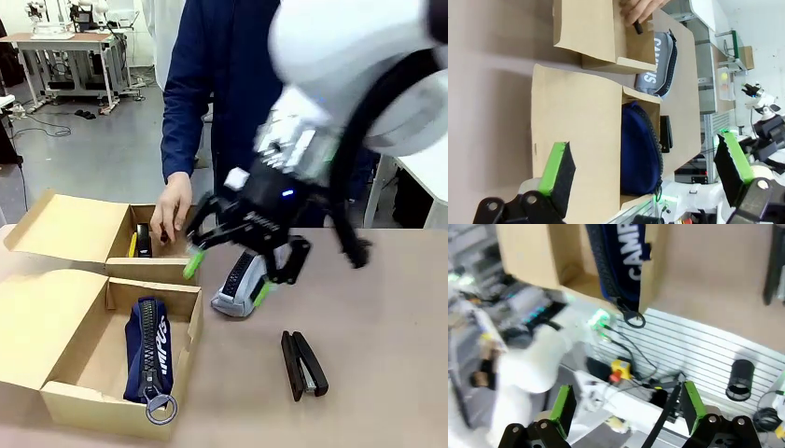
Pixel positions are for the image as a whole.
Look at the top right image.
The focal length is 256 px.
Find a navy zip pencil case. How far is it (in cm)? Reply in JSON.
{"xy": [639, 150], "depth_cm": 55.4}
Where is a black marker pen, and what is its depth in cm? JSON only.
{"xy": [637, 28], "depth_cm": 62.7}
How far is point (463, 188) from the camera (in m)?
0.275
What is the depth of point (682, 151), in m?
0.965
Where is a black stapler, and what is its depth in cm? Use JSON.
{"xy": [666, 133], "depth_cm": 80.1}
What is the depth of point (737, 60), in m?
2.123
